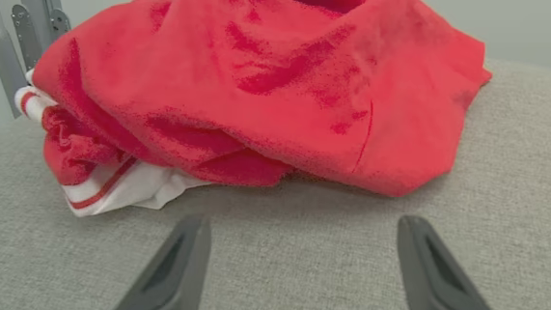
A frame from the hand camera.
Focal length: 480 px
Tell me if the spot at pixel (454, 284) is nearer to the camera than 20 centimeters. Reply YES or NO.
YES

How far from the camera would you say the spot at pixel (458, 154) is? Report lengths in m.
0.276 meters

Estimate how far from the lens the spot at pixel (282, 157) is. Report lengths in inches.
7.8 inches

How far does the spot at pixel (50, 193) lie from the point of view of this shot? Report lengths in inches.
9.6 inches

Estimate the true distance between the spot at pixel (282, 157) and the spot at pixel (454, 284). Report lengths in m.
0.118 meters

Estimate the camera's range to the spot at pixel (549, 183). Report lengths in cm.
25.4 centimeters

